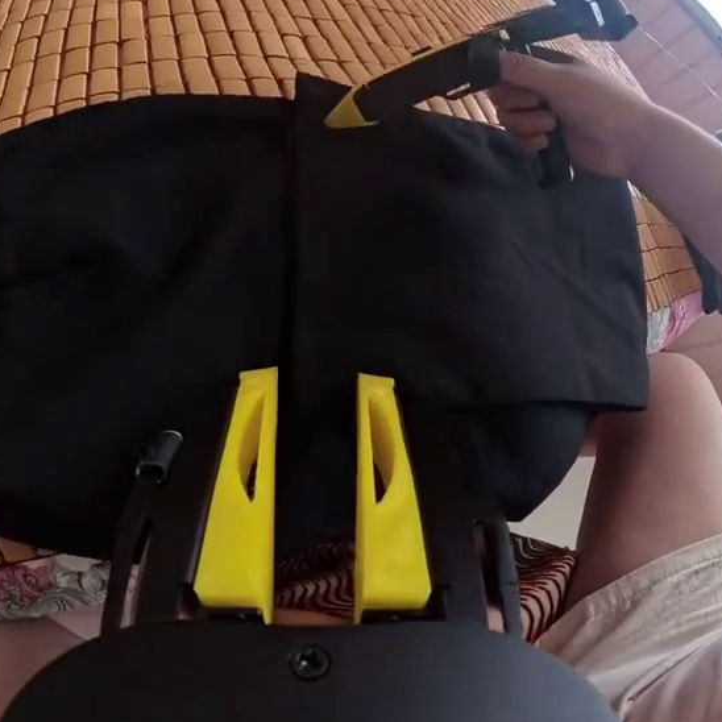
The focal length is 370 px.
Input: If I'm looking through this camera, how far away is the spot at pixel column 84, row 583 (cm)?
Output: 17.0 cm.
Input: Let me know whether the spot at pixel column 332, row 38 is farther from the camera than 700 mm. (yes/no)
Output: No.
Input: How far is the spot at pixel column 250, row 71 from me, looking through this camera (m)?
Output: 0.267 m.
